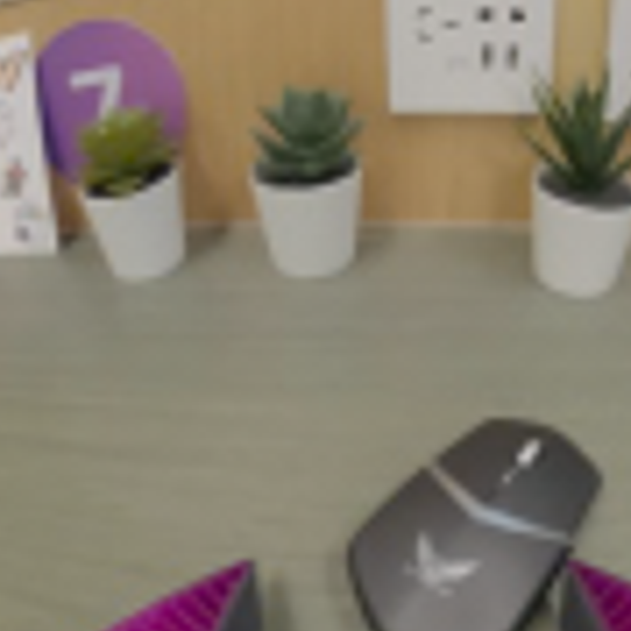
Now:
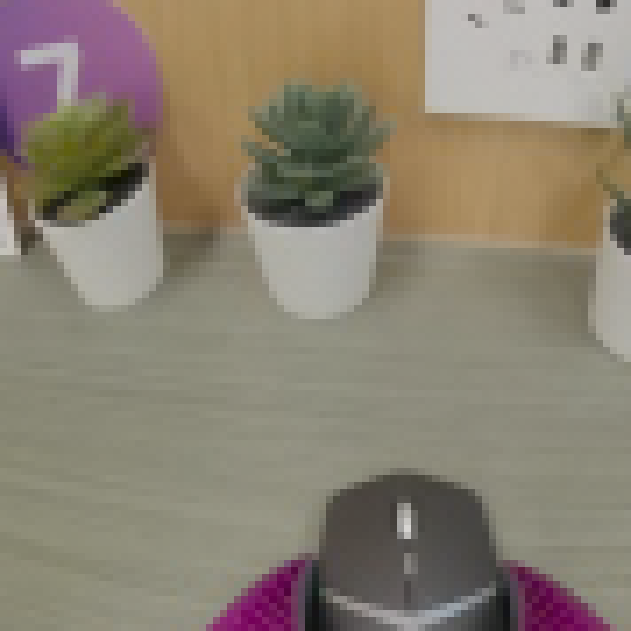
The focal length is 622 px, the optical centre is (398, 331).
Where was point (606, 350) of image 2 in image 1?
[549, 290]
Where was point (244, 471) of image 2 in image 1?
[253, 378]
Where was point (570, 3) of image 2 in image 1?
[492, 18]
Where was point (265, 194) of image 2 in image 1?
[270, 169]
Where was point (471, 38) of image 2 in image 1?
[421, 51]
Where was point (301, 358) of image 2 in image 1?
[299, 304]
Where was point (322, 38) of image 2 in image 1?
[311, 60]
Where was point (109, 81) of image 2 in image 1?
[145, 98]
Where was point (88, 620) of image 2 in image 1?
[114, 494]
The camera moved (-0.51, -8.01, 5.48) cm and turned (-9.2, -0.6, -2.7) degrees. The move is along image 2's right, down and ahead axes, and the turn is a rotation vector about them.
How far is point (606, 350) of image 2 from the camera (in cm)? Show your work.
In image 1: (549, 290)
Lens distortion: too large to triangulate
Estimated depth ≈ 26.9 cm
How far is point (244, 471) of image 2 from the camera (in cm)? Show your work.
In image 1: (253, 378)
Lens distortion: small
With the camera's turn undone = (253, 378) rotated by (9.2, 0.6, 2.7) degrees = (260, 271)
Parallax in y = 271 - 471 = -200 px
Pixels from centre = 271 - 331 = -60 px
Depth = (focal length · move down - pixels from centre · move ahead) / parallax = (622 · (-8.01) - (-60) · 5.48) / (-200) = (-4982.22 - (-328.8)) / (-200) = -4653.42 / (-200) = 23.3 cm
